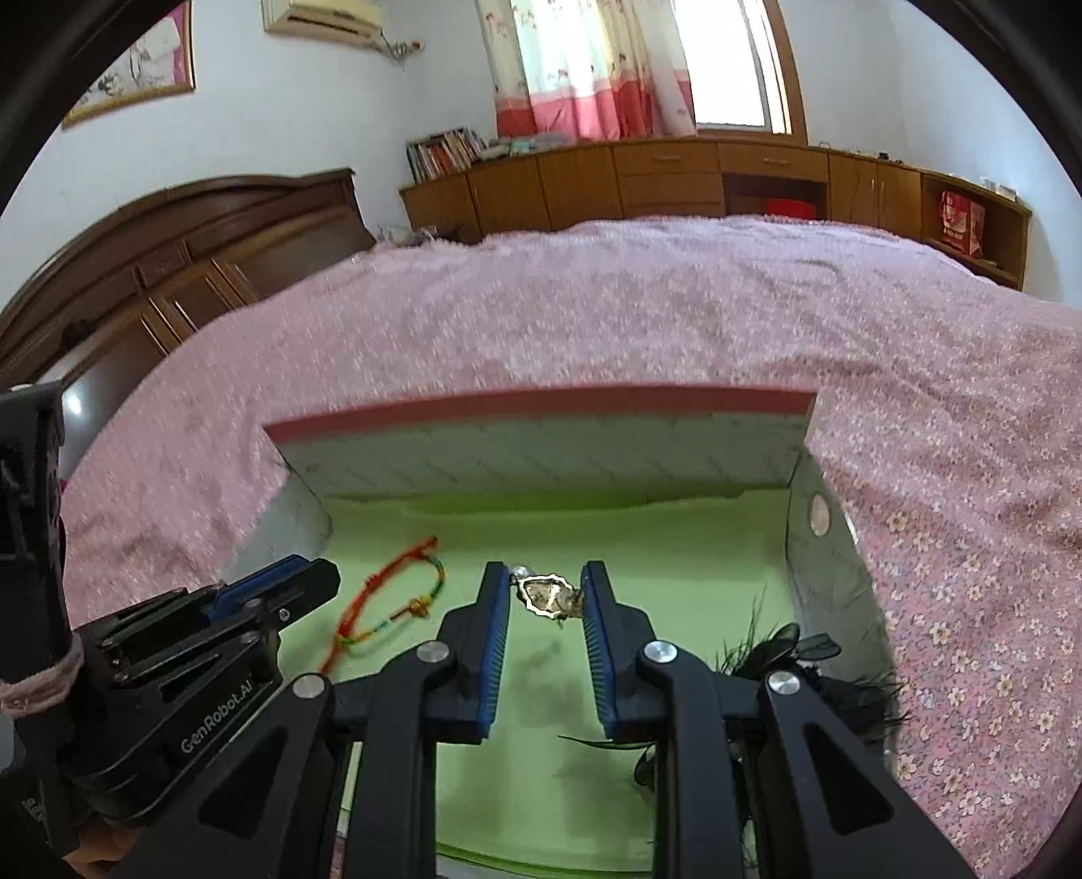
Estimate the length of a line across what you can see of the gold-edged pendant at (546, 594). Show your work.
True span ≈ 1.3 cm
Opposite edges: (537, 616), (555, 574)
Span in the image = √((555 - 537)² + (616 - 574)²) = 46 px
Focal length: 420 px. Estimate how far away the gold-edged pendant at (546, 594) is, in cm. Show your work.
Distance from the camera = focal length · true span / span in the image = 420 · 1.3 / 46 = 11.9 cm
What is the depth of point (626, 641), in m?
0.083
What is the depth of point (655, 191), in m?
1.628
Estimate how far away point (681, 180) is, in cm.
156.1
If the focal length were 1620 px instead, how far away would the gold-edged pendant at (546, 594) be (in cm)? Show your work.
Distance from the camera = focal length · true span / span in the image = 1620 · 1.3 / 46 = 45.8 cm
